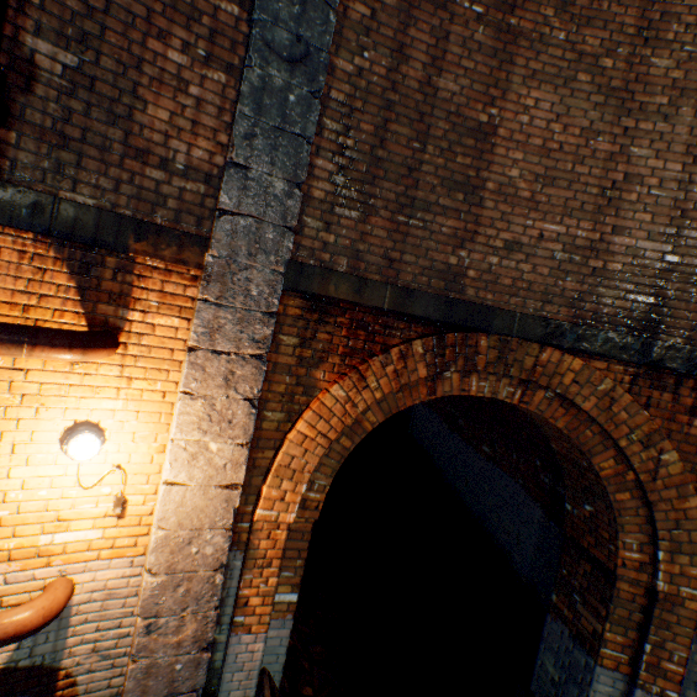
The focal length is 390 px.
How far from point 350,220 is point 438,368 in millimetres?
1705

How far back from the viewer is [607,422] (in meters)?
4.16

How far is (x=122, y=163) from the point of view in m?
2.84

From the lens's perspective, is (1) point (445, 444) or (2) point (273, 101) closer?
(2) point (273, 101)

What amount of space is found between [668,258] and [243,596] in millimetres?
5361

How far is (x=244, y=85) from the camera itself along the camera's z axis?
3017 mm

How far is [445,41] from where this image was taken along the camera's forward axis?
12.5ft

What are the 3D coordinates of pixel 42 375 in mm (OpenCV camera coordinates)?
(-2244, 194, 2810)

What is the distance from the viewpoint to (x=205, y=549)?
11.4 ft

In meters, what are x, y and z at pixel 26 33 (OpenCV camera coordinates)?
(-2.10, -2.05, 2.39)

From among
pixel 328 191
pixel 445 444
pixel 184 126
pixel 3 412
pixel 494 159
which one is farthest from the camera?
pixel 445 444

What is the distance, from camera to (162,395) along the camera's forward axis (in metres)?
3.29

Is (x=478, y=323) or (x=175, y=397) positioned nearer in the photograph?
(x=175, y=397)

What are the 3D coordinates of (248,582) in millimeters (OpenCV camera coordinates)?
(-948, 2195, 3786)

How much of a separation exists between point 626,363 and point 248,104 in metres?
4.39

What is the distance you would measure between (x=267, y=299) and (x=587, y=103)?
3.87 m

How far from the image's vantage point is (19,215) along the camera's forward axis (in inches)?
97.2

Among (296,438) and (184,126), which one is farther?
(296,438)

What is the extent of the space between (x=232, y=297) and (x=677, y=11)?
5.29 m

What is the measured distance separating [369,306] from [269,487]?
1938mm

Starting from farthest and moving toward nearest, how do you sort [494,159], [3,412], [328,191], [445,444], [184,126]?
[445,444], [494,159], [328,191], [184,126], [3,412]

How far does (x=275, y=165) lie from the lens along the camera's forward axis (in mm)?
3223

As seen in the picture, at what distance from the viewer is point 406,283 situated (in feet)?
13.1
